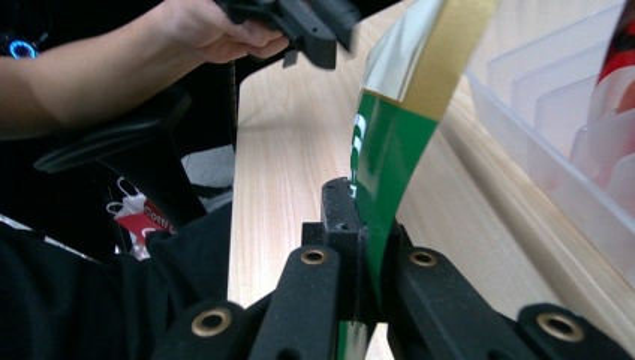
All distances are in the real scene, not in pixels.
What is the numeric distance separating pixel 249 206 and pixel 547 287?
229mm

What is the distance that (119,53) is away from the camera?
0.320 metres

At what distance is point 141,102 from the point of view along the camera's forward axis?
38.4 cm

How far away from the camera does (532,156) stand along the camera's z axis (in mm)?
181

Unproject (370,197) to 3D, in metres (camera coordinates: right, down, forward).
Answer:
(0.012, 0.004, 0.076)

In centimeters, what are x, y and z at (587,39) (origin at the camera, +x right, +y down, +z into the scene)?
(16.0, -8.3, 19.1)

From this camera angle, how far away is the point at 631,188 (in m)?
0.144

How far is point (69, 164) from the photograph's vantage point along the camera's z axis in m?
0.427

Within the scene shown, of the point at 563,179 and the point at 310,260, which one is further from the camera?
the point at 563,179

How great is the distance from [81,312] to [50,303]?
0.024 metres

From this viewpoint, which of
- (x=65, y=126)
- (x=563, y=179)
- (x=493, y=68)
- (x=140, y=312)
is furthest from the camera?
(x=65, y=126)

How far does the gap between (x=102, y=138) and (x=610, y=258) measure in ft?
1.522

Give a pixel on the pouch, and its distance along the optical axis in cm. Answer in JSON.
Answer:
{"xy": [397, 126], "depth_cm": 6.1}

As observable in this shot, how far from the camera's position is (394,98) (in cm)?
6.1

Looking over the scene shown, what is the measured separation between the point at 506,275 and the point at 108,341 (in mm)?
296

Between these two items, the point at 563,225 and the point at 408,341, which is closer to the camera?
the point at 408,341

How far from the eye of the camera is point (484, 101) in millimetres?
209

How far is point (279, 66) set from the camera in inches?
19.51
